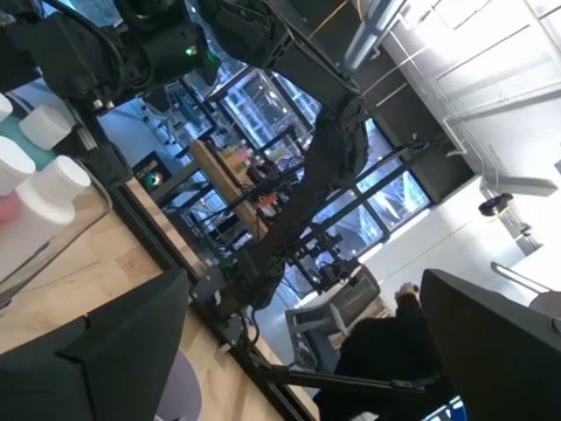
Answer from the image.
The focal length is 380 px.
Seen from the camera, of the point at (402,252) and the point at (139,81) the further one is the point at (402,252).
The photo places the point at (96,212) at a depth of 0.59 metres.
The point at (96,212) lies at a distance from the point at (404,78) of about 4.95 metres.
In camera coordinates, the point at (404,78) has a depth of 4.85 metres.
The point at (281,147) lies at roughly 3.64 metres from the camera.
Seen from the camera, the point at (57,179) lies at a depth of 0.25 metres.
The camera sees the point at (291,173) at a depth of 2.17 metres.
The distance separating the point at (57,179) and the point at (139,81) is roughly 0.13 metres.
